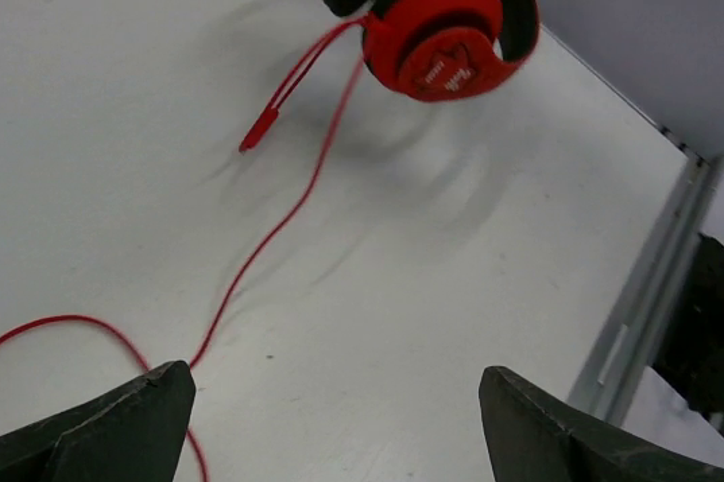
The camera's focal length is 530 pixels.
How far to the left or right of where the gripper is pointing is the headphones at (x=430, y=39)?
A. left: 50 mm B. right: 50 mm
B.
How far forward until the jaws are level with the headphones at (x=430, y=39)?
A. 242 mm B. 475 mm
A.
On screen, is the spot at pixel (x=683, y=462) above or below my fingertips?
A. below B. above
A.
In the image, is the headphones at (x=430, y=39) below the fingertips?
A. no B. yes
A.
